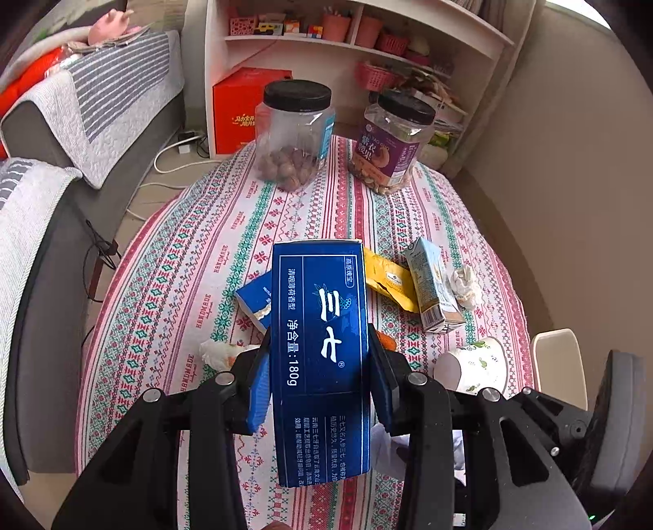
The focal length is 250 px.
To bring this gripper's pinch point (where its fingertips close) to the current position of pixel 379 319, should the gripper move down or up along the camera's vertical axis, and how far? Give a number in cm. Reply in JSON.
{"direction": "down", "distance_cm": 2.3}

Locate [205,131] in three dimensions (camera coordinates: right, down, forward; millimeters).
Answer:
(-480, -575, 845)

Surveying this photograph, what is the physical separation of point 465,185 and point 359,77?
68.4 centimetres

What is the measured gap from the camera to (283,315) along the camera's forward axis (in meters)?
0.097

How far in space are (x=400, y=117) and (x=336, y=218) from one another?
7.13 inches

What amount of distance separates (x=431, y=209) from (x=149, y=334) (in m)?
0.458

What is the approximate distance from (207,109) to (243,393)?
0.896m

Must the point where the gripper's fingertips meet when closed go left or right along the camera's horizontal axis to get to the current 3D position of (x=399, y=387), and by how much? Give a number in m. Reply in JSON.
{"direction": "right", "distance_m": 0.026}

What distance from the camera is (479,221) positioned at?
872 mm

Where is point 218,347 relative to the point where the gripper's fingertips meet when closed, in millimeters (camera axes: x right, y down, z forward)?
(-93, 36, 77)

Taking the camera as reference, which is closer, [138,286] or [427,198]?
[138,286]

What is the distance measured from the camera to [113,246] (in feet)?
1.653

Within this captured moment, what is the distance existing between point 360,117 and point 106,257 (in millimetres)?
1230

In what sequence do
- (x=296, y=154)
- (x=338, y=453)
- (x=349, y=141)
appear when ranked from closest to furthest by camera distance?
(x=338, y=453), (x=296, y=154), (x=349, y=141)

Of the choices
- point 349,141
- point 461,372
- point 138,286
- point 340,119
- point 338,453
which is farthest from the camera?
point 340,119

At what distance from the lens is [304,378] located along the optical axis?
0.090 meters

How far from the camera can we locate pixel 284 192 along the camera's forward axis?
0.379 metres

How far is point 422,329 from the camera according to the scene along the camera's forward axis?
28.3 centimetres

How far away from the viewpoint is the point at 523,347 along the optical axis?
28.4 cm

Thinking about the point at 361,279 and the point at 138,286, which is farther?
the point at 138,286

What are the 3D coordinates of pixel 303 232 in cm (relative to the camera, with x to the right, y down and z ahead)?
(-2.4, -5.0, 33.2)

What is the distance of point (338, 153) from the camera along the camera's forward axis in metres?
0.450

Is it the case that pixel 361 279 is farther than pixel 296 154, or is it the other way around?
pixel 296 154

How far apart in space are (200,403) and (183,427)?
0.047 ft

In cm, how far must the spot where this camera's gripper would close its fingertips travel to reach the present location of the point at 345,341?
3.7

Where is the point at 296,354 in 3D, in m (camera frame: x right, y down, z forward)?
(-0.010, 0.033, 0.093)

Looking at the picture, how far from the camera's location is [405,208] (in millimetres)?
393
